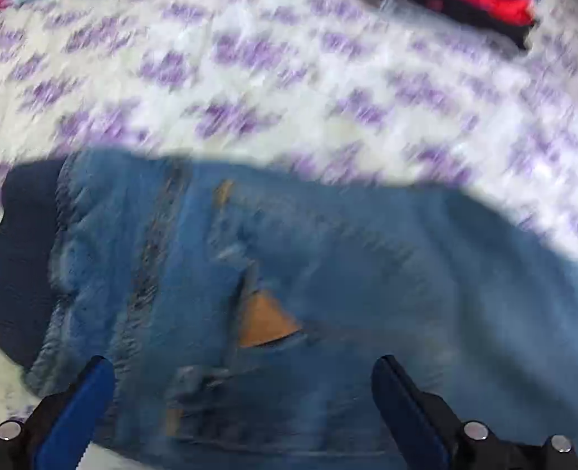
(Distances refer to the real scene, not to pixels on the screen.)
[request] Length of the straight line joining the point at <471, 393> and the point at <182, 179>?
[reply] 0.173 meters.
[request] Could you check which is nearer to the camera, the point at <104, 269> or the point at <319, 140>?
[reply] The point at <104, 269>.
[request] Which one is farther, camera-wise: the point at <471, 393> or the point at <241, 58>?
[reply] The point at <241, 58>.
